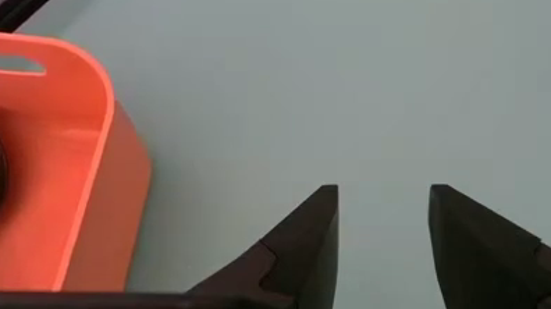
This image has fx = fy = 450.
Suppose you trimmed away the right half of the picture. Would most of the red bin at 60,170 remain?
yes

If a pan meant to centre the red bin at 60,170 went the wrong way, which edge of the view would the red bin at 60,170 drift toward, left or right?
left

